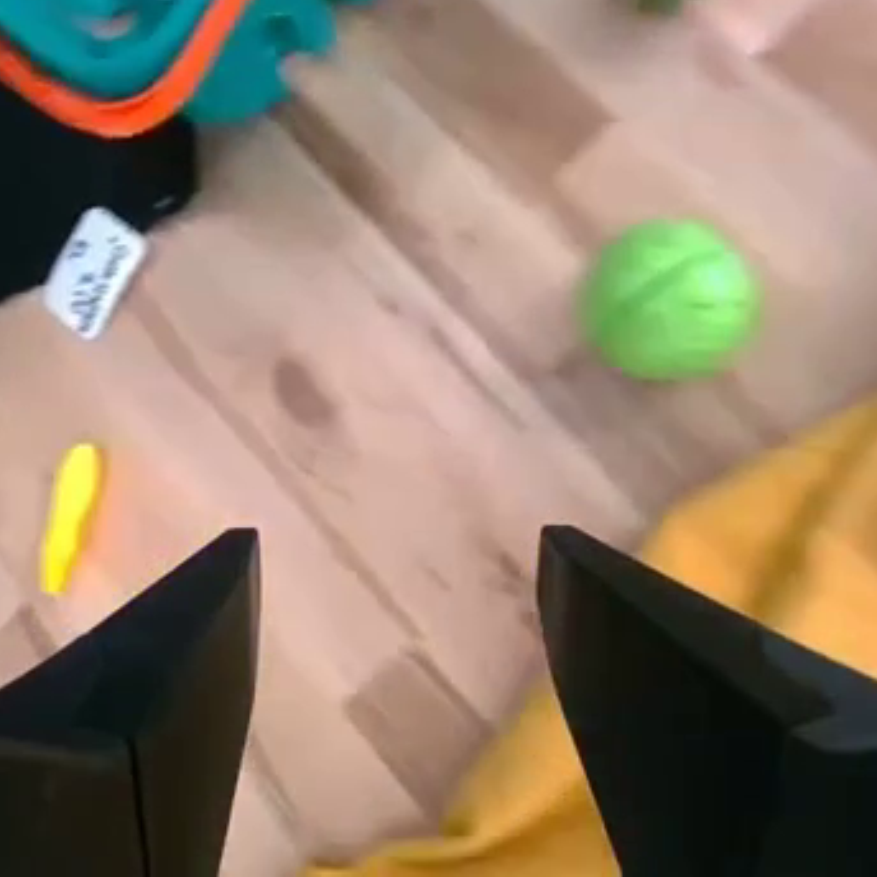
Moving the white tag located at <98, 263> over to the yellow cloth located at <806, 541> requires a horizontal shift in the frame to the right.
direction to move the round light-green toy vegetable to reach the yellow cloth located at <806, 541>, left or right: right
the on-screen vertical direction for getting the yellow cloth located at <806, 541> to the round light-green toy vegetable is up
